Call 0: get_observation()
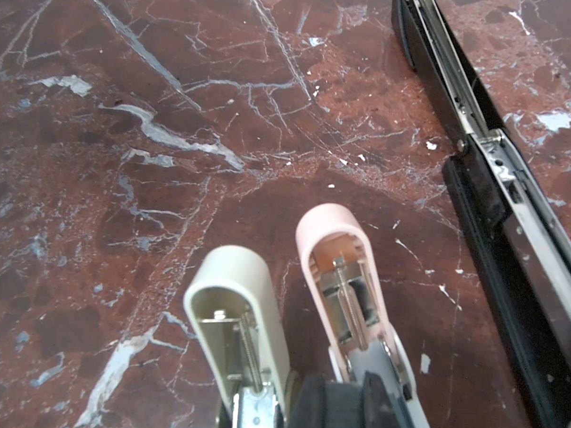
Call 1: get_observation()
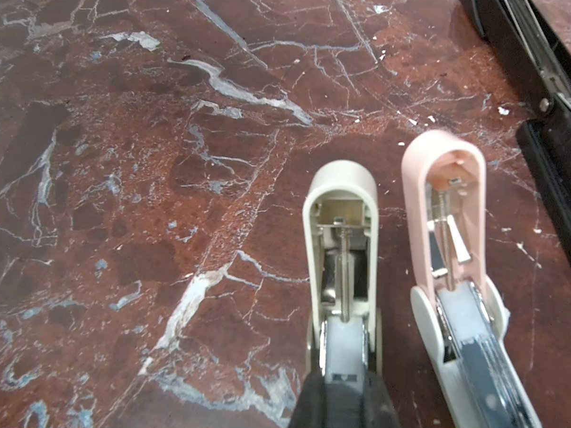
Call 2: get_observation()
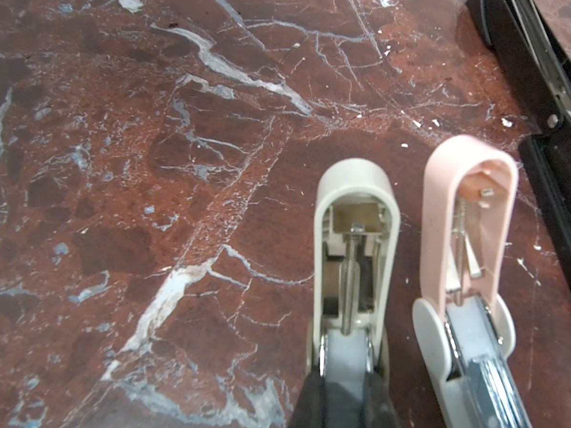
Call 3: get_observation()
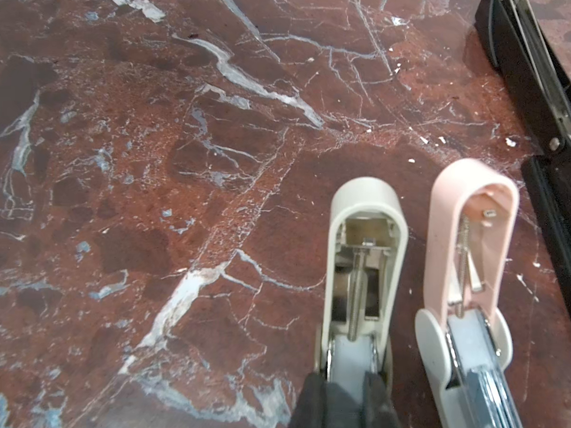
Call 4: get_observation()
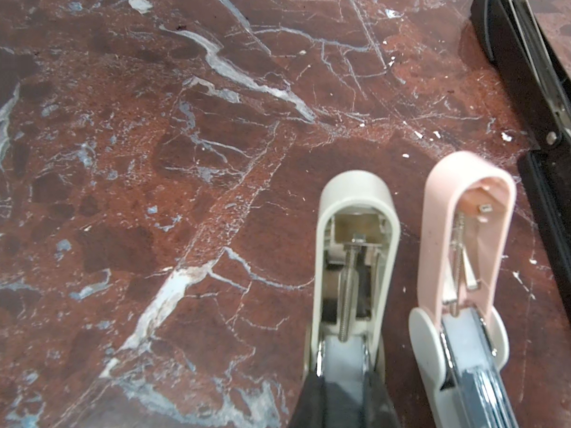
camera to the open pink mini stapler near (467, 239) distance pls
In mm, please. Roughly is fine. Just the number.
102
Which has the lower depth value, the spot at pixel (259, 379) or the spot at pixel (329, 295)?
spot at pixel (329, 295)
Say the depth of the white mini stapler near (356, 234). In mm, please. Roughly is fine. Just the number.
83
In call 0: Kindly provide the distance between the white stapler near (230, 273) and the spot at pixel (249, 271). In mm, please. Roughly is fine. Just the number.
6
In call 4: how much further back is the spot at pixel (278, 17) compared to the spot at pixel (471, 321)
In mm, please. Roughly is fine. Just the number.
121
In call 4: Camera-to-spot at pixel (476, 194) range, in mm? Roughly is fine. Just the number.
88
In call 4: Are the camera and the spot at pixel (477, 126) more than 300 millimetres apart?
No.
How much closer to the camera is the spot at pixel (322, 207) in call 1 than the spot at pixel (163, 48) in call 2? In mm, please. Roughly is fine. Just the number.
122
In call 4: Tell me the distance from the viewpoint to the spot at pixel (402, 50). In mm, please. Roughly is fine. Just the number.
208
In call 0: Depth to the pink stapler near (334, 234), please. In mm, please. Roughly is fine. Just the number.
95
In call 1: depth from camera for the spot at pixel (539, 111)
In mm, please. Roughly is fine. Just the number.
146
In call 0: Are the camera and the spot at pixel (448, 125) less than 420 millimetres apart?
Yes.
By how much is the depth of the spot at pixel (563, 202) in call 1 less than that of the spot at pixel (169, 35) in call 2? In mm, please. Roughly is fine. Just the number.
91
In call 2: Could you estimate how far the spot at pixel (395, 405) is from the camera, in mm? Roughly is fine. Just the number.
116
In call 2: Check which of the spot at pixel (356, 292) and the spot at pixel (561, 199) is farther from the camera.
spot at pixel (561, 199)
